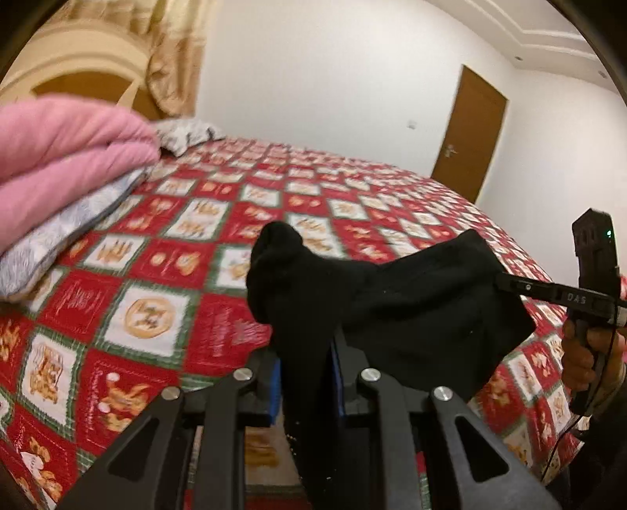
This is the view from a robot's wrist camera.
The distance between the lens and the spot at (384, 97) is 184.0cm.
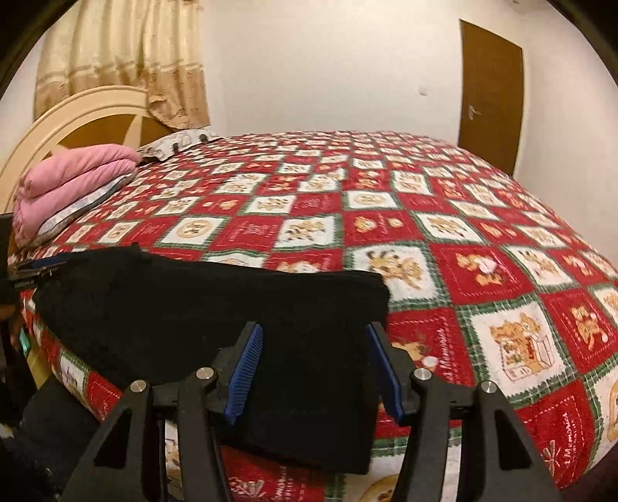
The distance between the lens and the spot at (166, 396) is 6.2cm.
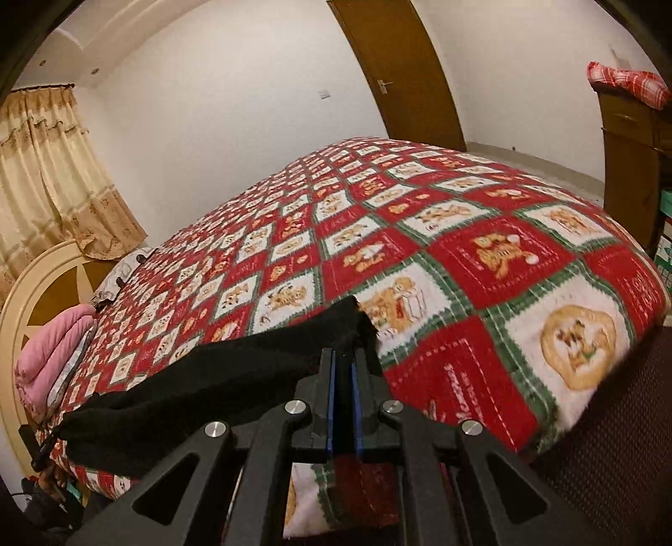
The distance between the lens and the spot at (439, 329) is 13.9cm.
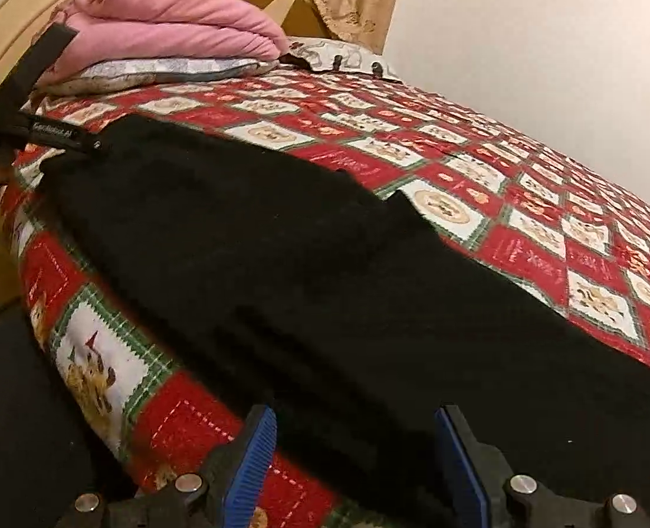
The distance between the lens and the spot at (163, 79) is 58.6cm.
